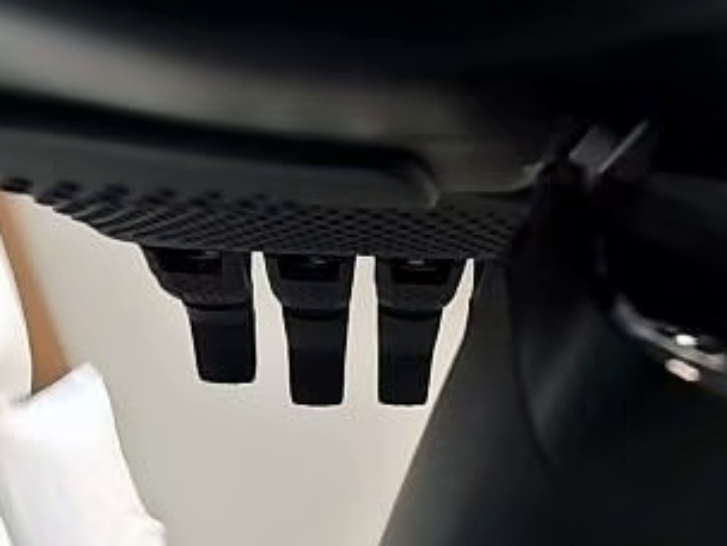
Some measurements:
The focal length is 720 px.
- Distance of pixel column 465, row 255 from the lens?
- 9.4 centimetres.
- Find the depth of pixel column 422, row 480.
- 7.7 centimetres.
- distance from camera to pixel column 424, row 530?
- 7.5 centimetres.
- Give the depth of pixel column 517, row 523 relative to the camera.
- 6.5 centimetres.
